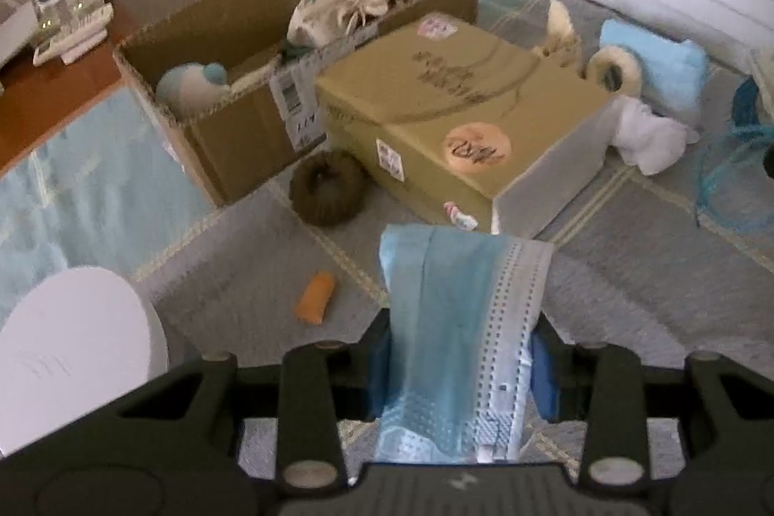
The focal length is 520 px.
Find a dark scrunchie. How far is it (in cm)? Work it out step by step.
Position in the image: (325, 189)
Edges: (299, 217), (358, 159)
Size in the image = √((358 − 299)² + (217 − 159)²) = 83 px
True size ≈ 4.6 cm
Depth = focal length × true size ÷ size in the image = 520 × 4.6 ÷ 83 = 28.8 cm
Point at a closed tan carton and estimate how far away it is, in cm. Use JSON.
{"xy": [461, 120], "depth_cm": 24.0}
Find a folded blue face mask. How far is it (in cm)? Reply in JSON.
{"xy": [461, 323], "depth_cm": 12.6}
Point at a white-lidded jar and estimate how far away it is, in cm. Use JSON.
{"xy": [72, 357], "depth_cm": 15.4}
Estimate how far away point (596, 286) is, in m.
0.249
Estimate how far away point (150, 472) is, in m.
0.054
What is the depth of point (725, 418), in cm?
6.8
